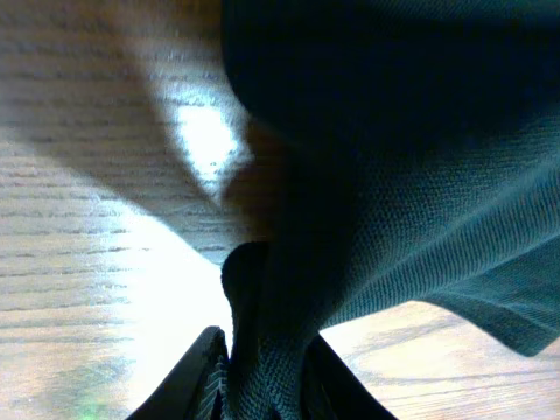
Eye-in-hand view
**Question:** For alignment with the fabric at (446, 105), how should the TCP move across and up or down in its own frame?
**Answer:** right: 0.040 m, up: 0.057 m

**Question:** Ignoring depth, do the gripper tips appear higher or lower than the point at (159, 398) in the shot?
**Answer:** higher

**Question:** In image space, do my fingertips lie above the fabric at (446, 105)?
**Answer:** no

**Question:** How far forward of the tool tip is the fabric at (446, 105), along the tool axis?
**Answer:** around 0.010 m

